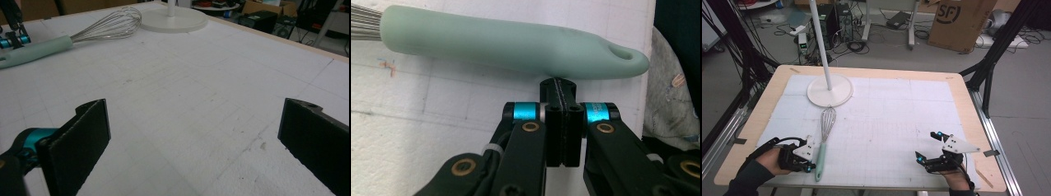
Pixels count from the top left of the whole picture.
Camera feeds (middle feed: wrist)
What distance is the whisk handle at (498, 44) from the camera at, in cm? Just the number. 9.8
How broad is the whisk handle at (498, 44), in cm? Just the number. 2.4
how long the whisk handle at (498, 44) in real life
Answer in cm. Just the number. 12.8
